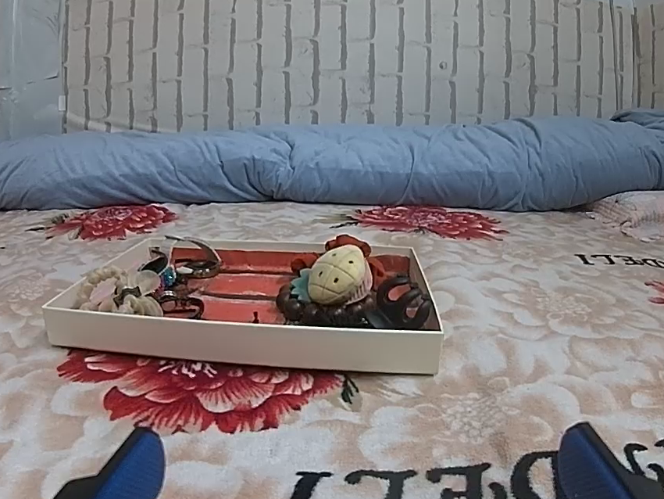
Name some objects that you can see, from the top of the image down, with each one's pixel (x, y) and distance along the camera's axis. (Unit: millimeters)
beige scrunchie: [105, 289], 456 mm
white shallow box: [340, 350], 348 mm

